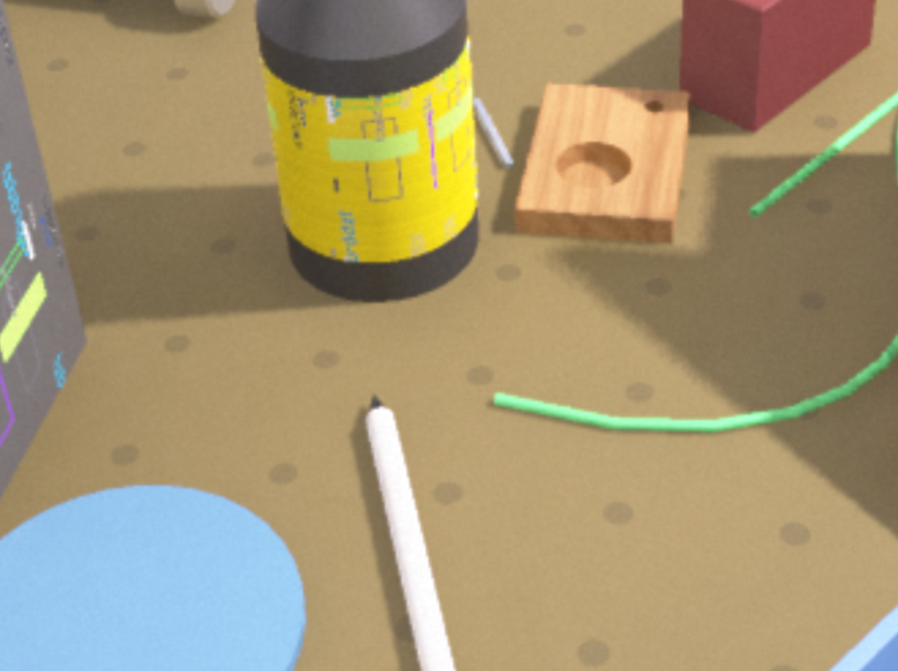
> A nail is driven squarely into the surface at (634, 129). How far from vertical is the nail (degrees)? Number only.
0
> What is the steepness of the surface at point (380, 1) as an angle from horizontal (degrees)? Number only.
57
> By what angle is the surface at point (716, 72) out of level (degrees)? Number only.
90
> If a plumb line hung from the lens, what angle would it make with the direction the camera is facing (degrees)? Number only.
48
